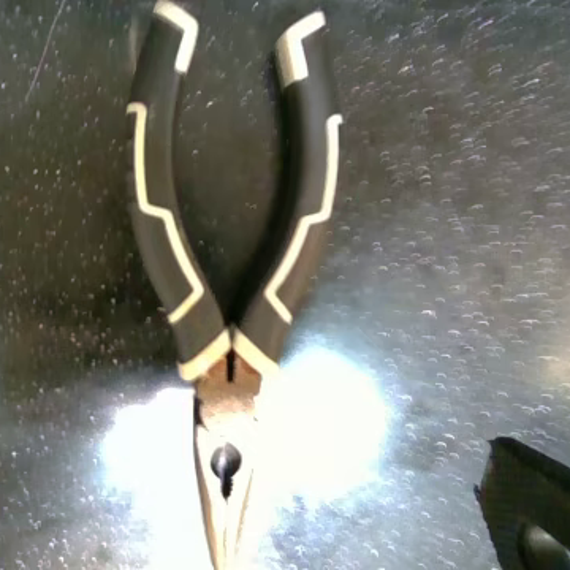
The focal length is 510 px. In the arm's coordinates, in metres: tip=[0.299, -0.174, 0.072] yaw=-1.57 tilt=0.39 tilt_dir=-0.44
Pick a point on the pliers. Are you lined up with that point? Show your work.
Pliers: pixel (227, 353)
Going straight down, the gripper lands at: (199, 403)
Gap right in the image ≈ 0.007 m
Gap up in the image ≈ 0.013 m
Image right, in the arm's axes = (cos(yaw), sin(yaw)) = (cos(-1.57), sin(-1.57)) = (0.001, -1.000)
Image up, in the arm's axes = (-sin(yaw), cos(yaw)) = (1.000, 0.001)
Move = gap right × image right + gap up × image up = 0.007 × (0.001, -1.000) + 0.013 × (1.000, 0.001) = (0.013, -0.007) m
Target = tip + move = (0.299, -0.174) + (0.013, -0.007) = (0.312, -0.181) m
Distance to move = √(0.013² + (-0.007)²) = 0.015 m
Lined up (within 0.02 m)? 0.015 < 0.02, so yes
